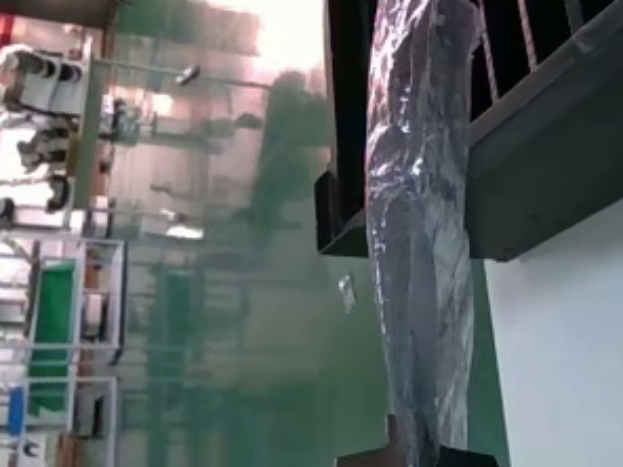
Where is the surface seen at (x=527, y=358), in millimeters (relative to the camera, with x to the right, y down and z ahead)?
(165, 95, 632)

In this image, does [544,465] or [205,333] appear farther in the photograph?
[205,333]

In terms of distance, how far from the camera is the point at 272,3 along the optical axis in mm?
3924

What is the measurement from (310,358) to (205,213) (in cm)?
175.2

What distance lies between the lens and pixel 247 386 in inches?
153.23

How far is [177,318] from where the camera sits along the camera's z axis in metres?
5.25

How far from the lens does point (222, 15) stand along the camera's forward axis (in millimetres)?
4785

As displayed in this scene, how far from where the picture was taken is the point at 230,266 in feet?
14.09

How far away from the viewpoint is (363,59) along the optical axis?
2.197ft

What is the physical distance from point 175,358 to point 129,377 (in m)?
1.42

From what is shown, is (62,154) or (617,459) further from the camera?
(62,154)

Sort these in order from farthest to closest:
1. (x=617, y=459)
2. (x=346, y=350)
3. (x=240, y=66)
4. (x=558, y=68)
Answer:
(x=240, y=66) > (x=346, y=350) > (x=617, y=459) > (x=558, y=68)

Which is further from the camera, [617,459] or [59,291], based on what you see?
[59,291]

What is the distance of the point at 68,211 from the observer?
481.2cm

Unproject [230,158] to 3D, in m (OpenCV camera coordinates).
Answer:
(-0.423, -0.401, 4.410)

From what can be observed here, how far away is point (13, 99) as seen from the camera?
191.05 inches

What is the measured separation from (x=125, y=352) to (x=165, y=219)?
4.563ft

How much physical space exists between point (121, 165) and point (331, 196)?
22.956 ft

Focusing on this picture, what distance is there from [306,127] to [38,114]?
2.19 metres

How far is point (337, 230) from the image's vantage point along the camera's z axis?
61.0 centimetres

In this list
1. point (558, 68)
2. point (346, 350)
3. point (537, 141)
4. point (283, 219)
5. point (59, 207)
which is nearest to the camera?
point (558, 68)

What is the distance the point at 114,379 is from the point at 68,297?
719 millimetres

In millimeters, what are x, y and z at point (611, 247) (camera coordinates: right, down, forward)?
(205, 10, 554)
